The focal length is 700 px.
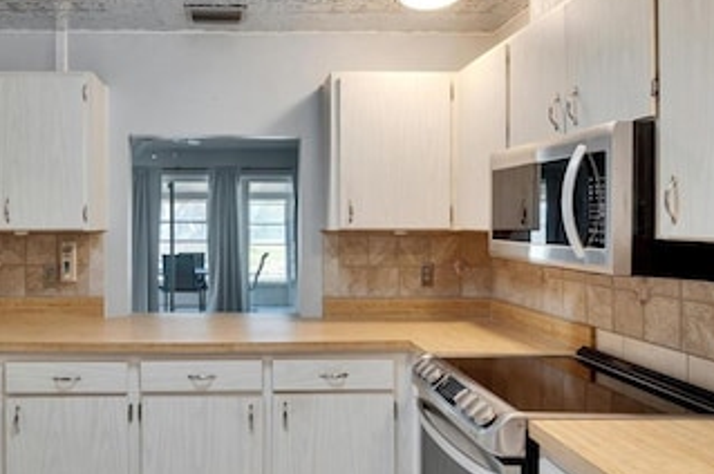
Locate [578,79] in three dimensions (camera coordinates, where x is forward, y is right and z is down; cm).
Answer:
(214, 62, -46)

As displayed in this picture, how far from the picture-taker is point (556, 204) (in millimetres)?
2161

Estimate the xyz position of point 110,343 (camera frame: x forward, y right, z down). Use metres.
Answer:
(2.75, -1.00, 0.43)

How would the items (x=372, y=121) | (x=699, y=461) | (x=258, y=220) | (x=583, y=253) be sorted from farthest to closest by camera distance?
(x=258, y=220) > (x=372, y=121) > (x=583, y=253) > (x=699, y=461)

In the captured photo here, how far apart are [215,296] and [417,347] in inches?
139

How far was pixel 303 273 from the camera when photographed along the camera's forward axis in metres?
3.62

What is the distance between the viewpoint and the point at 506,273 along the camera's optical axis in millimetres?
3541

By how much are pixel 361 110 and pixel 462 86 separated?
0.46 metres

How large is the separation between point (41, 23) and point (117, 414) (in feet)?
6.43

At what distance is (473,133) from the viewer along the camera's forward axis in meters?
3.08

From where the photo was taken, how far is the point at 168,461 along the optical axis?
283 cm

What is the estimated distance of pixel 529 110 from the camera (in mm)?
2502

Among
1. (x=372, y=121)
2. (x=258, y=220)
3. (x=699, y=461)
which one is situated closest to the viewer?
(x=699, y=461)

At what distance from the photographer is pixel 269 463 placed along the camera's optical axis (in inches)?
115

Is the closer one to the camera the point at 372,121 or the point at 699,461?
the point at 699,461

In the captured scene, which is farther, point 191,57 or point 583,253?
point 191,57

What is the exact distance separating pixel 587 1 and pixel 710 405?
1.13m

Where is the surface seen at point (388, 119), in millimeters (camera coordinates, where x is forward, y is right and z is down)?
(3289, 129, -545)

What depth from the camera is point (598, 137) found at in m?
1.92

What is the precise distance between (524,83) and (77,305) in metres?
2.32

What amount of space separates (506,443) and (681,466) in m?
0.41

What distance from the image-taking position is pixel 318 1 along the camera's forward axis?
3079 mm

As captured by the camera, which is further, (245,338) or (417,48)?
(417,48)
